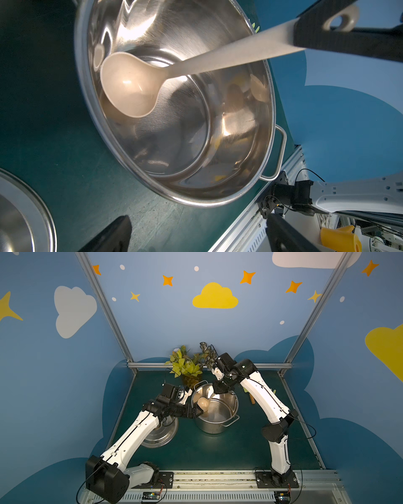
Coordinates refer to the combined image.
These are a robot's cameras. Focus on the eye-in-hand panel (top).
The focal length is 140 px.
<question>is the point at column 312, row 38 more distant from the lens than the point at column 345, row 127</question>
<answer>no</answer>
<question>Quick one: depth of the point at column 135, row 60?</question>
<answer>The point at column 135, row 60 sits about 188 mm away.</answer>
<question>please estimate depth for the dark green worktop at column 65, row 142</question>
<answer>Estimated at 206 mm.</answer>
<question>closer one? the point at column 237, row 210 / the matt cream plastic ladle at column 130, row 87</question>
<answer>The matt cream plastic ladle at column 130, row 87 is closest.</answer>
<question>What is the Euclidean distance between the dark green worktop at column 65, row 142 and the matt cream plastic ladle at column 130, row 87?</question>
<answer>Estimated: 121 mm.</answer>
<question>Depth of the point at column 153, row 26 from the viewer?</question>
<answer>Somewhere near 218 mm.</answer>
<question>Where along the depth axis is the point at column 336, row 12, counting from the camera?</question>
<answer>Close to 76 mm.</answer>
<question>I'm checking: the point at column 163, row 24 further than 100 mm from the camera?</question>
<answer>yes</answer>
